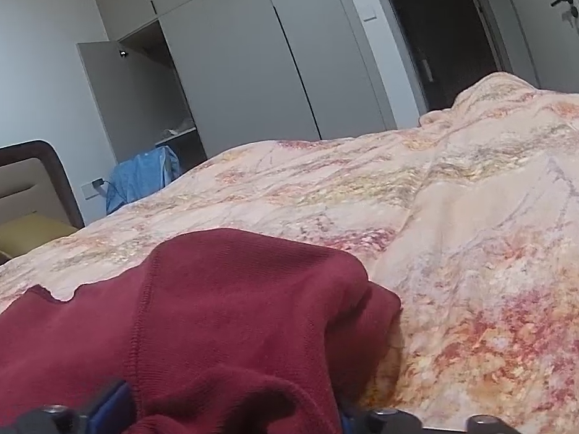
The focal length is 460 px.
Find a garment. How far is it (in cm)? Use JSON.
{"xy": [144, 174], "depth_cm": 289.4}
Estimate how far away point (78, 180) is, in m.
2.80
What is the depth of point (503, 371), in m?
0.14
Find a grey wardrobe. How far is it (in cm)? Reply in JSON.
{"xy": [247, 7], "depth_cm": 270.1}
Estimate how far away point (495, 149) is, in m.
0.44
